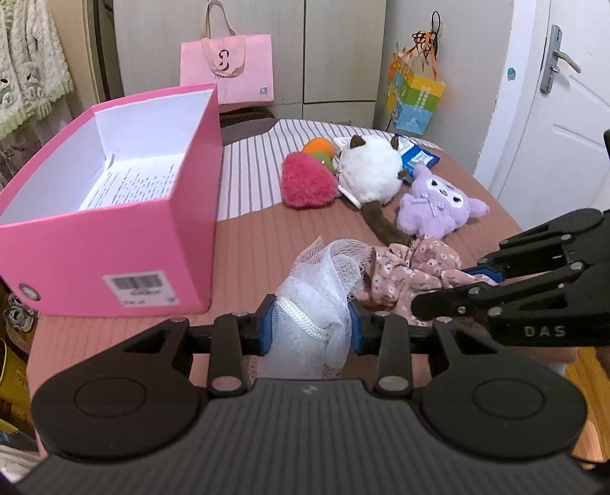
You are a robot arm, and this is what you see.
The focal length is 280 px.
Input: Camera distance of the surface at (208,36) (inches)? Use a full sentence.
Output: Measured from the camera, the surface at (208,36) is 30.6 inches away.
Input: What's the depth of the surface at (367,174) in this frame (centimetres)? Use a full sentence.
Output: In camera coordinates, the surface at (367,174) has a depth of 28.9 centimetres.
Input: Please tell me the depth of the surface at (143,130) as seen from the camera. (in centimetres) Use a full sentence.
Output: Relative to the camera, the surface at (143,130) sits at a depth of 35.3 centimetres.
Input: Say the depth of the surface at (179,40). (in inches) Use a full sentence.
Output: Seen from the camera, the surface at (179,40) lies at a depth of 29.7 inches.
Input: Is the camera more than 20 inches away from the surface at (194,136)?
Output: No.
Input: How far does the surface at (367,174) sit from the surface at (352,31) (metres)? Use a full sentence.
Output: distance from the surface at (352,31) to the surface at (367,174) is roughly 0.978 metres
